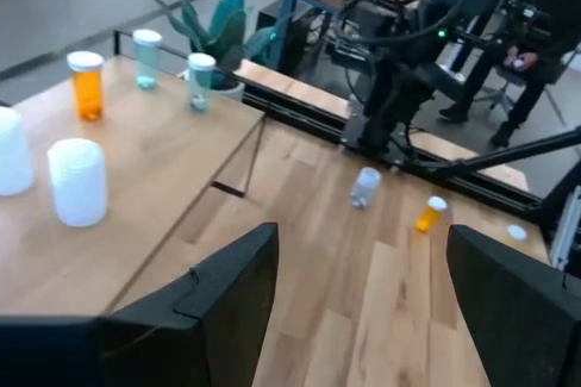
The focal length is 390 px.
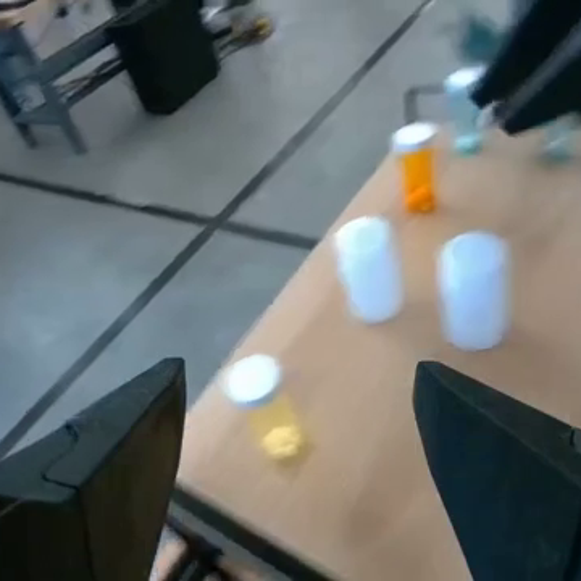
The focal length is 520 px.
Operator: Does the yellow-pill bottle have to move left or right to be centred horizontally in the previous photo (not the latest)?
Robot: right
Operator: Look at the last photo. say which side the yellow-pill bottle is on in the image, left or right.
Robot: right
